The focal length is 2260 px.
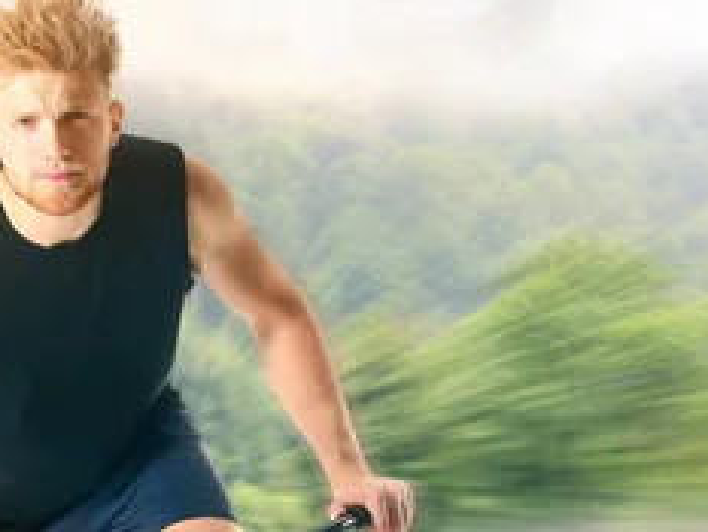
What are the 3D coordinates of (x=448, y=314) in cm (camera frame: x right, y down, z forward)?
(13, 7, 304)

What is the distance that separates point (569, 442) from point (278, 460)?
39 cm

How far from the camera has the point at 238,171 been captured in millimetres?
3049

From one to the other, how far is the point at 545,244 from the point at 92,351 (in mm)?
720

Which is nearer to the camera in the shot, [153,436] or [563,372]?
[153,436]

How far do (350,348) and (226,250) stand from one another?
1.45 feet

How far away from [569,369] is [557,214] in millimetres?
210

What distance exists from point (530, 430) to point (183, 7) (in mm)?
733

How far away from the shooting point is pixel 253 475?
119 inches

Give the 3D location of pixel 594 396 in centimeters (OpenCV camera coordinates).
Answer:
(32, 18, 304)

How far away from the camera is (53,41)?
254 cm

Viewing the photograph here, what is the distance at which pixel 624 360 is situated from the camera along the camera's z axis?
3.04m

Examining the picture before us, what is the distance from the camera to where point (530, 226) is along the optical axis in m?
3.02

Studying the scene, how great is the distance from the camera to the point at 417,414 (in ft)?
10.0

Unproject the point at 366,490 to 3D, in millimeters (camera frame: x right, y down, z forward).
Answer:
(12, 221, 2218)

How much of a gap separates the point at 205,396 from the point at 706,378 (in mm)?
669

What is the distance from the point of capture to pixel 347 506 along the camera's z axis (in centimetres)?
220

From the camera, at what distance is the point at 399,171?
9.96 ft

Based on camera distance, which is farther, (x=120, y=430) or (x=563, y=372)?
(x=563, y=372)

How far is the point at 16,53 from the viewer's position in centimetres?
254
